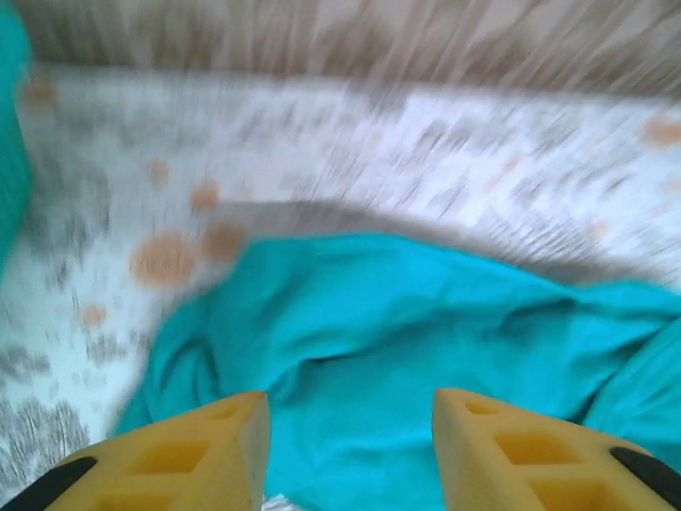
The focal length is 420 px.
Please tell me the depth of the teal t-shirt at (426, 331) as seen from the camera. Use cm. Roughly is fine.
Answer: 28 cm.
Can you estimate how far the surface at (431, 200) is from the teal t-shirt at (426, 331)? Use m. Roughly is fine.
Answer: 0.12 m.
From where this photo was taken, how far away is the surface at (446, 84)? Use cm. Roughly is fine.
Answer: 41 cm.
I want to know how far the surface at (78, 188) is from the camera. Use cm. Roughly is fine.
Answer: 28 cm.
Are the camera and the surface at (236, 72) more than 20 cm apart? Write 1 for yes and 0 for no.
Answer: 1
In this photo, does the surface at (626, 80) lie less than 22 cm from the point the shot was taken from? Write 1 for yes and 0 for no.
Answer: 0
